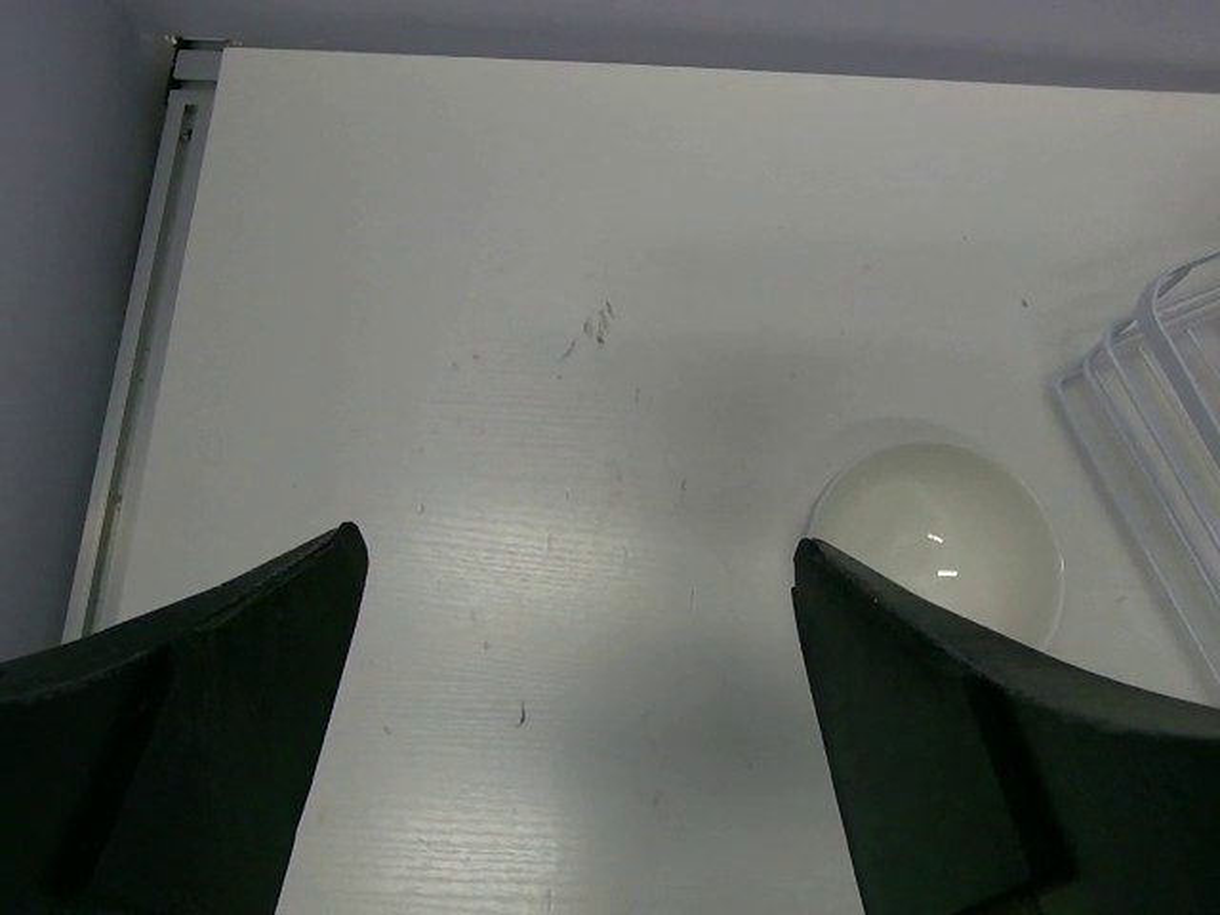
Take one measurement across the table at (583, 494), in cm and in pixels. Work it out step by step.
True size ≈ 54.7 cm
Edges: (124, 476), (1105, 515)
Size in pixels = √((1105 − 124)² + (515 − 476)²) = 982 px
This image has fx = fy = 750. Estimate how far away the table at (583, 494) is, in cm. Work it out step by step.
Depth = focal length × true size / size in pixels = 750 × 54.7 / 982 = 41.8 cm
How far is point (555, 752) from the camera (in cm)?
38.1
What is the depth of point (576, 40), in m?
0.463
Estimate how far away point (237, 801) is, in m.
0.099
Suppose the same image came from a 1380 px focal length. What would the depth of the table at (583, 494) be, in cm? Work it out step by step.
Depth = focal length × true size / size in pixels = 1380 × 54.7 / 982 = 76.9 cm
